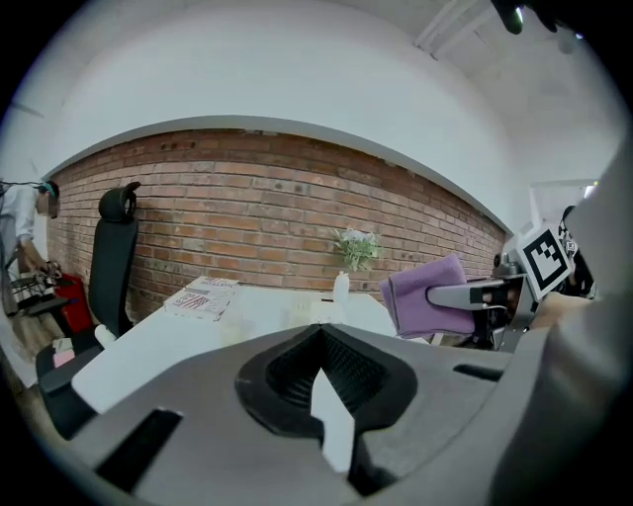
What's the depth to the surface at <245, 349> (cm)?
7.0
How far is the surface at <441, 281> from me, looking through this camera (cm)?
17.1
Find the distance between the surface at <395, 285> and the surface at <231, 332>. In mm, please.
347
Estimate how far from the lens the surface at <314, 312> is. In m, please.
0.388
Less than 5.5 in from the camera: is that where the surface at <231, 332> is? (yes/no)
No
